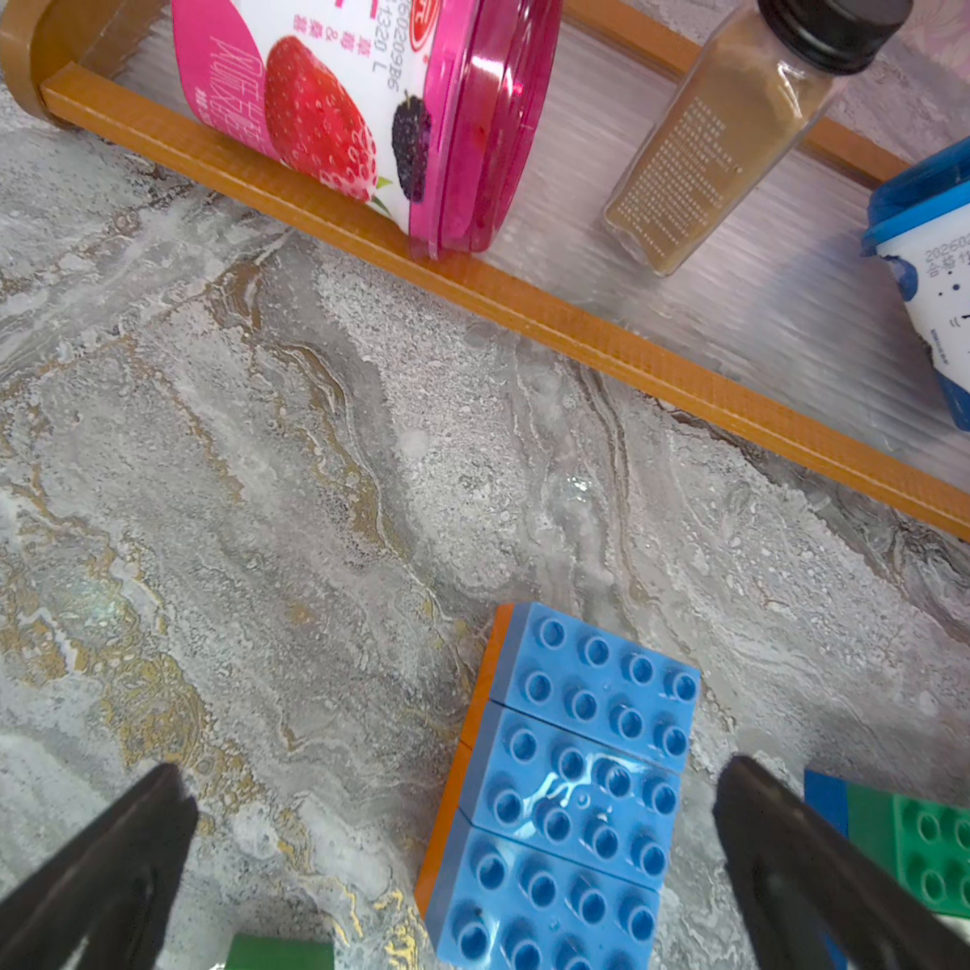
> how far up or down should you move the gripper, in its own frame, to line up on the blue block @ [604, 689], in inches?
The gripper's vertical error to the blue block @ [604, 689], expressed in its own frame, is 1.9 inches down.
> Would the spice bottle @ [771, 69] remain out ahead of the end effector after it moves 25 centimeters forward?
no
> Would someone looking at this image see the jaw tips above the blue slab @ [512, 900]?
Yes.
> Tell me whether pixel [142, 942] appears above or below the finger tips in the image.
In the image, pixel [142, 942] is below the finger tips.
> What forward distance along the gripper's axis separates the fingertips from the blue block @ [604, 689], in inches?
Depth-wise, along the approach, the blue block @ [604, 689] lies in front of the fingers by 2.6 inches.
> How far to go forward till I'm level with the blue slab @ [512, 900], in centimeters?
The blue slab @ [512, 900] lies ahead of the gripper tips, along the gripper axis, by 2.5 centimeters.
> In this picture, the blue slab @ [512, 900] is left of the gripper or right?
In the photo, the blue slab @ [512, 900] is found to the right of the gripper.
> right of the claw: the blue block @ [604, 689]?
yes
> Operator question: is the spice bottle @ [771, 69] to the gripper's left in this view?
no
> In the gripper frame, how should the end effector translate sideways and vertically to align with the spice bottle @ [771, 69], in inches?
The alignment correction needed for the spice bottle @ [771, 69] in the gripper frame is 3.8 inches to the right and 4.6 inches up.
